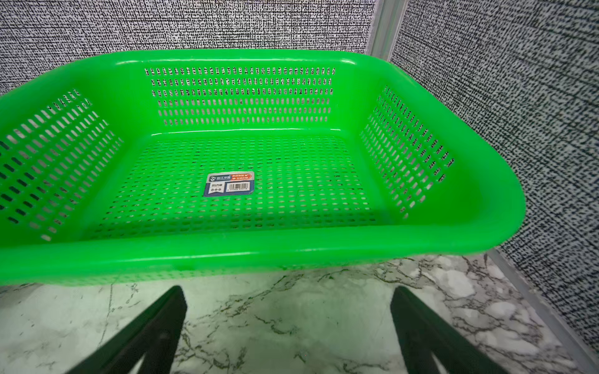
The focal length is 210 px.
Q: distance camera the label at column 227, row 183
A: Looks like 24.7 centimetres.
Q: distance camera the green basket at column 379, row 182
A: Looks like 24.7 centimetres.
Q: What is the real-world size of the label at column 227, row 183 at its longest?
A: Maybe 5.6 centimetres.
